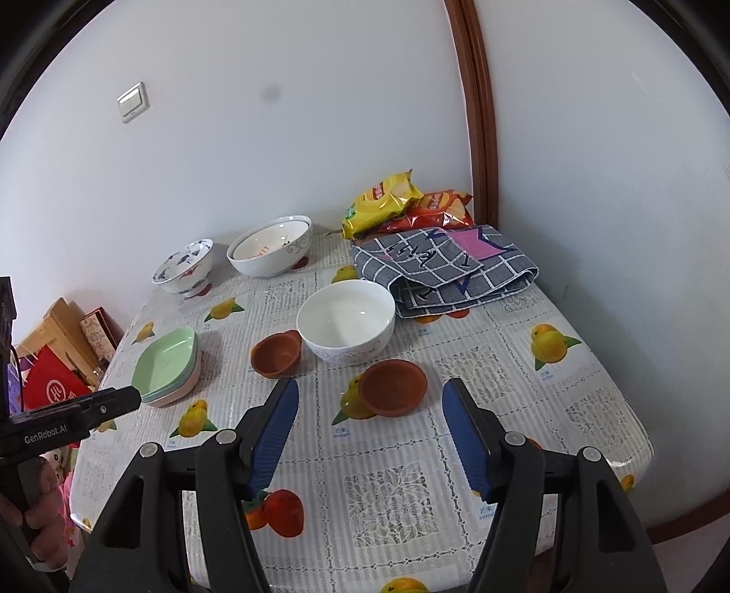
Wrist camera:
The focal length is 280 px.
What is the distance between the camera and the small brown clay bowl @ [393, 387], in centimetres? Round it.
Looks like 29cm.
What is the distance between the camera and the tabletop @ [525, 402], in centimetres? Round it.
Looks like 26cm.
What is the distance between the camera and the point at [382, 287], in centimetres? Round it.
Looks like 36cm.
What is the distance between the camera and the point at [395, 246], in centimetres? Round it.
Looks like 47cm.
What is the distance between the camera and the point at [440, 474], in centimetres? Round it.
Looks like 23cm.
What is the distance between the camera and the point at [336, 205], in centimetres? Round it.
Looks like 65cm.
